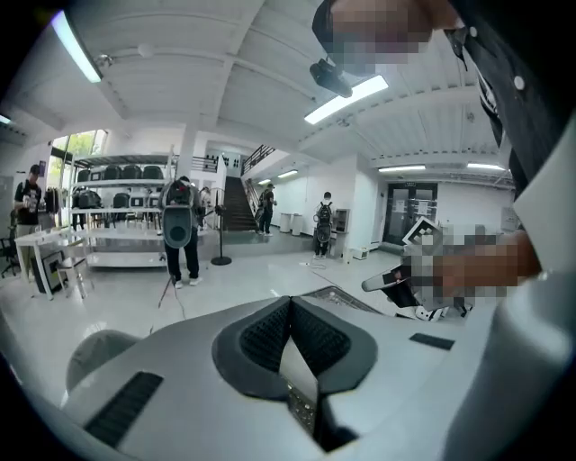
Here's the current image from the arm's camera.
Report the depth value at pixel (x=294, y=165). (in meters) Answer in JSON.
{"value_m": 4.36}
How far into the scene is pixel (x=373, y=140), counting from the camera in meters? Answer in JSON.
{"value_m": 2.27}
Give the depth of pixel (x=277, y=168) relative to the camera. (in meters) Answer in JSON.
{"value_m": 4.51}
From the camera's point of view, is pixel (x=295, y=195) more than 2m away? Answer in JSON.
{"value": true}
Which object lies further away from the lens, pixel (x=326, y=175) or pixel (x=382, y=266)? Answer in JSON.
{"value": "pixel (x=326, y=175)"}
